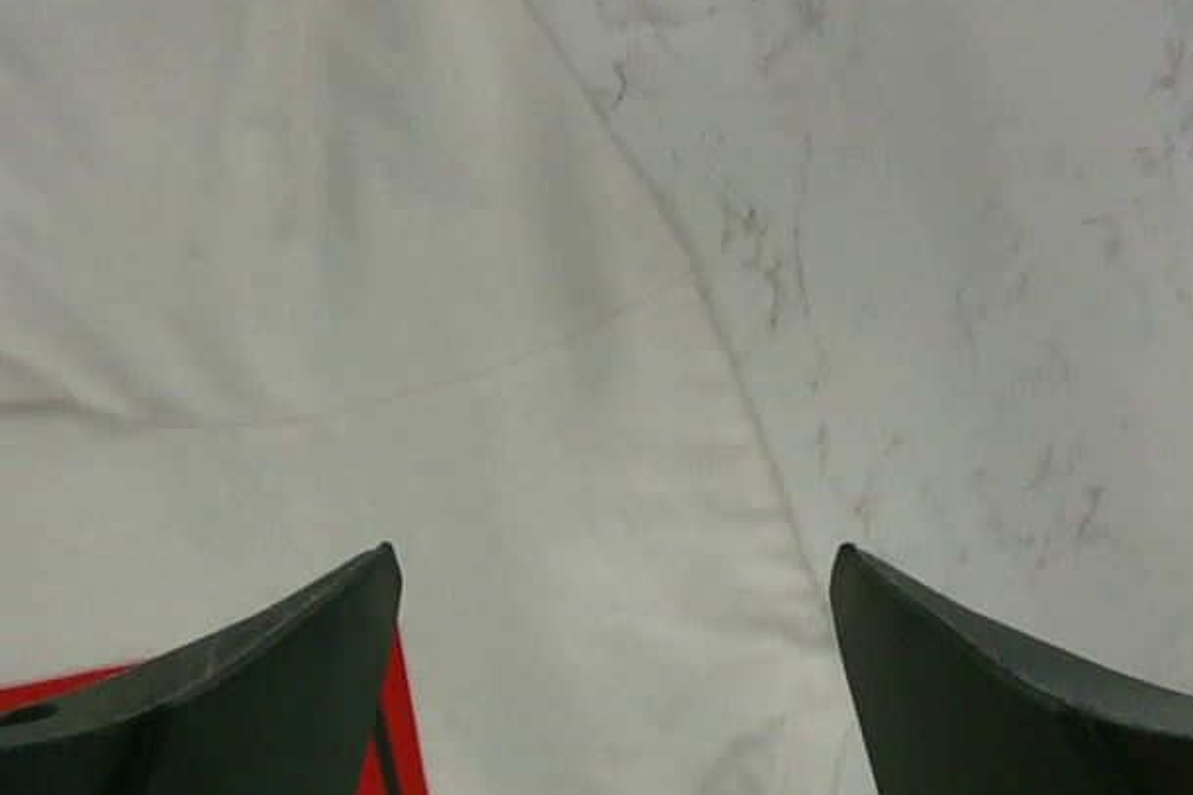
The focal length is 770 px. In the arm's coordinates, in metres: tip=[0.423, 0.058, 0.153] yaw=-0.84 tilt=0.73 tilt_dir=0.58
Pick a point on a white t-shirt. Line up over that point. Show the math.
White t-shirt: pixel (345, 288)
Going straight down, the gripper lands at: (566, 464)
Gap right in the picture ≈ -0.076 m
Gap up in the picture ≈ 0.065 m
Picture right, in the arm's axes = (cos(yaw), sin(yaw)) = (cos(-0.84), sin(-0.84)) = (0.667, -0.745)
Picture up, in the arm's axes = (-sin(yaw), cos(yaw)) = (0.745, 0.667)
Move = gap right × picture right + gap up × picture up = -0.076 × (0.667, -0.745) + 0.065 × (0.745, 0.667) = (-0.002, 0.100) m
New position = tip + move = (0.423, 0.058) + (-0.002, 0.100) = (0.421, 0.158) m
Distance to move = √((-0.002)² + 0.100²) = 0.100 m
Lined up before the move (within 0.02 m)? 0.100 ≥ 0.02, so no
